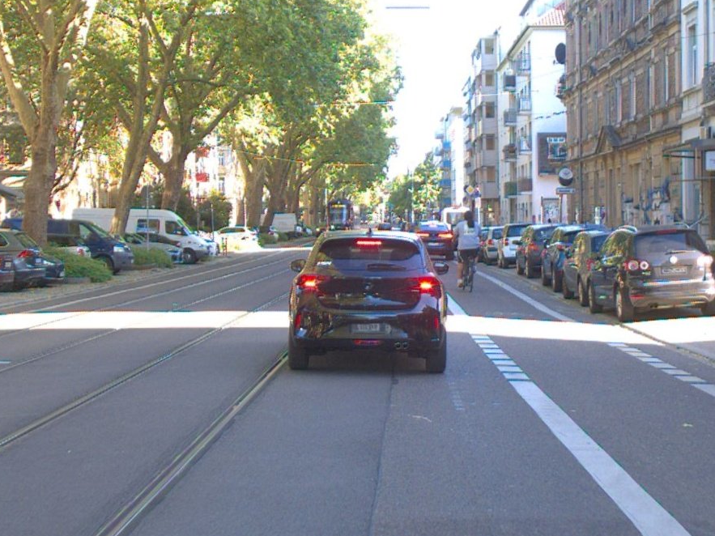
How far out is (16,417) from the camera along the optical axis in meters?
10.7

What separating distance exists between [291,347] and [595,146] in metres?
49.0

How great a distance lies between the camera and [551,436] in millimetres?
9667

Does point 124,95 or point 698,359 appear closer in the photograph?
point 698,359

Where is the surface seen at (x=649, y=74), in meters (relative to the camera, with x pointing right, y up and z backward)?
(11.64, 7.31, -51.48)

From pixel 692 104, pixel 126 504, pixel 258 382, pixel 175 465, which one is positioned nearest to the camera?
pixel 126 504

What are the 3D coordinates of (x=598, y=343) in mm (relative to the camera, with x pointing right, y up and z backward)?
(3311, -991, -17863)

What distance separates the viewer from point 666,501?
7381 mm

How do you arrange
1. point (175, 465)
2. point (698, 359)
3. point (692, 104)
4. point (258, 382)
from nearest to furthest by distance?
point (175, 465), point (258, 382), point (698, 359), point (692, 104)

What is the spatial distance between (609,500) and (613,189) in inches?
2072

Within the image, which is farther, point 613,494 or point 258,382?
point 258,382

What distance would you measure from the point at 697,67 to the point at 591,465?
3618cm

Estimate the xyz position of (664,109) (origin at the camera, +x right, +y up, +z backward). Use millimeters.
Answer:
(11272, 5541, -47515)

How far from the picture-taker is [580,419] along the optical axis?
10.6 meters

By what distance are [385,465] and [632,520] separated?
2075 millimetres

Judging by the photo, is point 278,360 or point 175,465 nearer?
point 175,465

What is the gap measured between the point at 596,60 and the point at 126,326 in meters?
46.3

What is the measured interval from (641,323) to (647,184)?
102ft

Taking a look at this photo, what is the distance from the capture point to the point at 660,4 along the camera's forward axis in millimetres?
47137

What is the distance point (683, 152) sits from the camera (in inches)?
1768

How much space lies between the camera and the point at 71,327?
20315 millimetres

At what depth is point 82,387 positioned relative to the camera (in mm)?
12553

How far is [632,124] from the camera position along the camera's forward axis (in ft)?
177
